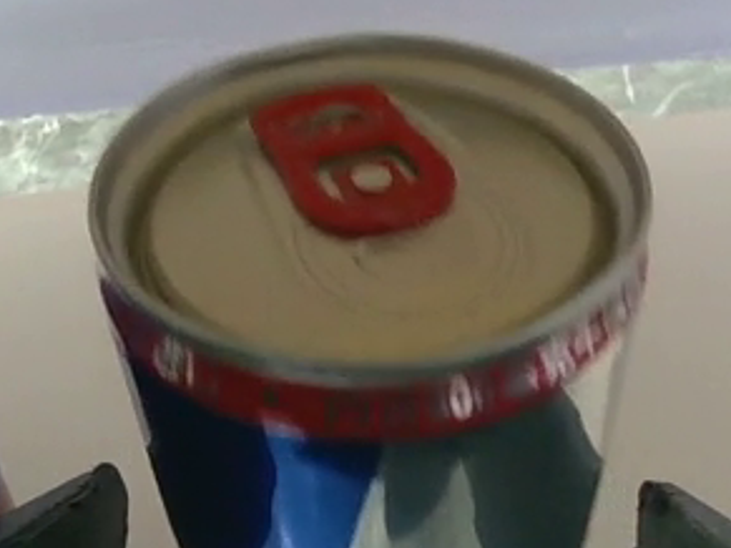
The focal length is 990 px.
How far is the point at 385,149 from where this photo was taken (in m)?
0.098

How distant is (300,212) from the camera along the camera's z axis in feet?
0.301

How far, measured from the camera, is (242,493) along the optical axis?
89 mm

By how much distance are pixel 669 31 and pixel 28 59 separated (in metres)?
0.259

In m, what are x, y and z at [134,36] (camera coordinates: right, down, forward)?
(-0.087, -0.089, 0.388)

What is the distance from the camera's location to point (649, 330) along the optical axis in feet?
0.886

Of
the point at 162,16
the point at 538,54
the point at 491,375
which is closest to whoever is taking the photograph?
the point at 491,375

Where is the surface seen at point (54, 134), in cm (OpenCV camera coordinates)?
(-11.8, -5.2, 38.9)

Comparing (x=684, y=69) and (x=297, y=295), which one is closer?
(x=297, y=295)

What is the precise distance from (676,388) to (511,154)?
174 millimetres

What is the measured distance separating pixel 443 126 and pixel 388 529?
41 millimetres

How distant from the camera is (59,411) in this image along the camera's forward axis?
25.1 centimetres

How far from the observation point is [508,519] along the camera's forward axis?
95 millimetres

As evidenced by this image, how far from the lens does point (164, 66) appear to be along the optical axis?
39.9 centimetres

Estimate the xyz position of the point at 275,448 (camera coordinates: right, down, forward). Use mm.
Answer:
(-8, 15, 83)

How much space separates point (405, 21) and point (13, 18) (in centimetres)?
14.7

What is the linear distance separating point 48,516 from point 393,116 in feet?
0.215

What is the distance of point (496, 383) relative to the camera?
81mm

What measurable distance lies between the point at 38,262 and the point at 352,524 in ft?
0.761

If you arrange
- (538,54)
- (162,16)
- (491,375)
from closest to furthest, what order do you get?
(491,375) < (162,16) < (538,54)

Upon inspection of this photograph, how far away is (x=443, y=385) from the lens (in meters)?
0.079

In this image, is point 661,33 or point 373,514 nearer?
point 373,514

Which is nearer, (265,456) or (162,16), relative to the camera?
(265,456)
